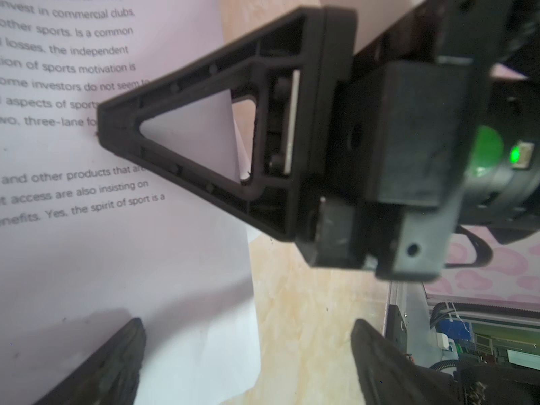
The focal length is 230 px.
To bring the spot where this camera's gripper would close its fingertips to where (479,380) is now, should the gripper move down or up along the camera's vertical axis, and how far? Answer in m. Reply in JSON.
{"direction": "down", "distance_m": 0.127}

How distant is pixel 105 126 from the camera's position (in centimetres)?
7.8

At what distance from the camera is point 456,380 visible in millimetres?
291

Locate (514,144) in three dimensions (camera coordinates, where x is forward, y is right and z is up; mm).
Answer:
(81, 76, 17)

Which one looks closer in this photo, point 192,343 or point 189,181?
point 189,181

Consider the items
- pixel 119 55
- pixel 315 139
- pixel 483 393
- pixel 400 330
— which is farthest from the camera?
pixel 400 330

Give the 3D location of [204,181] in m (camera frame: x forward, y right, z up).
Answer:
(0.081, -0.025, 0.007)

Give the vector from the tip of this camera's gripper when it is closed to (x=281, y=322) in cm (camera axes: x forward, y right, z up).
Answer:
(7.7, 1.9, -3.2)

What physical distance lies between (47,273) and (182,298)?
56 millimetres

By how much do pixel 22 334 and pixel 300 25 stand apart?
0.12 meters

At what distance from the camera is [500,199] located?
0.09 meters

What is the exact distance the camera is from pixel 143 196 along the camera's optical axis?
0.327 feet

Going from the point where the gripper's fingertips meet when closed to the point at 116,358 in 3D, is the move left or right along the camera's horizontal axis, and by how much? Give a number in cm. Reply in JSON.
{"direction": "left", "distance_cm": 3.9}

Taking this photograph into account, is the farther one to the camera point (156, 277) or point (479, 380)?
point (479, 380)

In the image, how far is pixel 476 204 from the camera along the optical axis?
0.09 m

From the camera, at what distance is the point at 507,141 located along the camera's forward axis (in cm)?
8.0

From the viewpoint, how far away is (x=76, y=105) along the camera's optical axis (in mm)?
82

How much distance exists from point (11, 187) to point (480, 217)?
0.16 metres

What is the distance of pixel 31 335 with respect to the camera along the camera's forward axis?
0.07m

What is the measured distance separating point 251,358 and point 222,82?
14.5 centimetres

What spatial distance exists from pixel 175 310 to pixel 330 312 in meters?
0.17

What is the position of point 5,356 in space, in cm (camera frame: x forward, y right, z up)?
(6.1, -8.2, -4.5)

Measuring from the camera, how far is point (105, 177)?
0.288 feet

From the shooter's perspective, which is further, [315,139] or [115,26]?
[115,26]

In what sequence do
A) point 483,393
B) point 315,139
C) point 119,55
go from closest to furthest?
point 315,139 < point 119,55 < point 483,393

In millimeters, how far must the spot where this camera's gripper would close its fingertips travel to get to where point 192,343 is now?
37

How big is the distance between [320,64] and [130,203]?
0.09m
